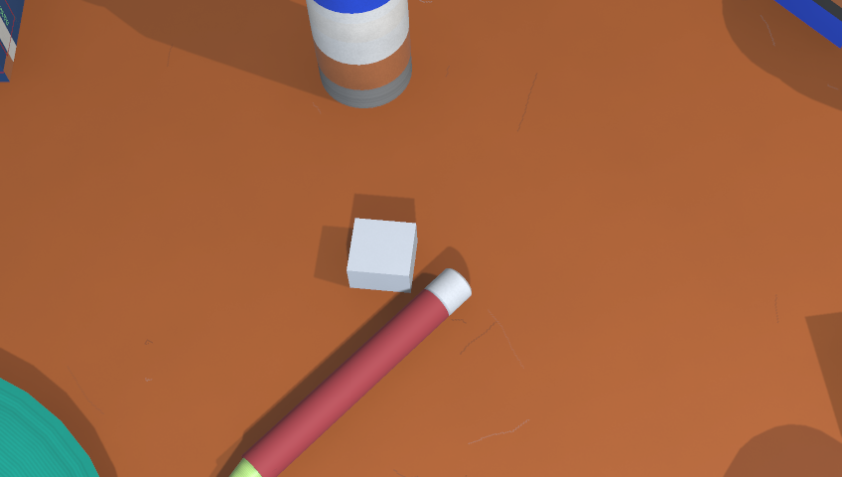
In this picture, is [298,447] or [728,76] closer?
[298,447]

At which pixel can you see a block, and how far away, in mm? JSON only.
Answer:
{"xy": [382, 255], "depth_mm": 516}

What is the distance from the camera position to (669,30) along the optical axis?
0.59 metres

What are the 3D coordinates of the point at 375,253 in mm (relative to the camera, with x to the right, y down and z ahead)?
(-19, 7, 516)

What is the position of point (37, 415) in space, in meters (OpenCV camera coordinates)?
(-0.156, 0.072, 0.489)

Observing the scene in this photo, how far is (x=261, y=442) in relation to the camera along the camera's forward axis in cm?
48.1

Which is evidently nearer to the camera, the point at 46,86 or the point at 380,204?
the point at 380,204

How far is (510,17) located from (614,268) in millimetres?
145

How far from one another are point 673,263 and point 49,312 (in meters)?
0.27

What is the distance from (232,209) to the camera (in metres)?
0.55

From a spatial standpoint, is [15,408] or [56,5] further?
[56,5]

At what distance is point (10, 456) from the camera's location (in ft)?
1.59

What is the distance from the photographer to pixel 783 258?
1.730ft

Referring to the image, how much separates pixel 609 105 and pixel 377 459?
0.20 metres

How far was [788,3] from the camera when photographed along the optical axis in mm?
585

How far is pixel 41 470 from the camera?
0.48 metres

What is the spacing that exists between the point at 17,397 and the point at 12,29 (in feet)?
0.65

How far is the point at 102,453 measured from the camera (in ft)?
1.63
